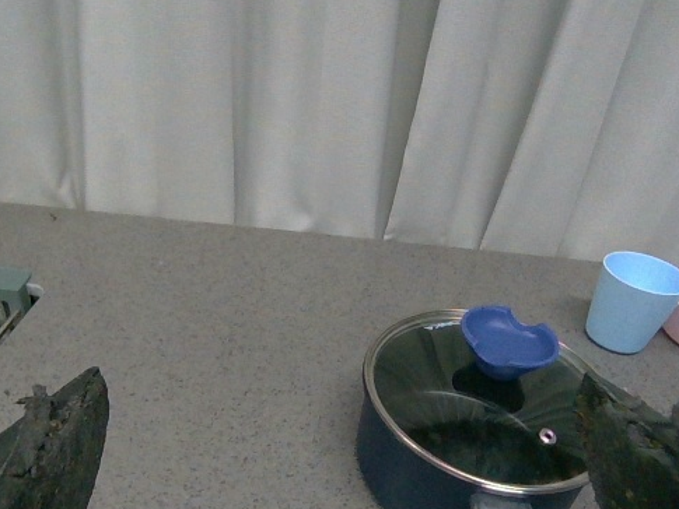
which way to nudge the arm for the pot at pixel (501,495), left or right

I'm going with right.

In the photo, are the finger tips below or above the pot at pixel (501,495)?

The finger tips appear above the pot at pixel (501,495) in the photo.

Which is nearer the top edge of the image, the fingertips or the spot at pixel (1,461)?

The fingertips are nearer the top of the image than the spot at pixel (1,461).

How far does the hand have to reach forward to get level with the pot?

That'd be 13.3 centimeters.

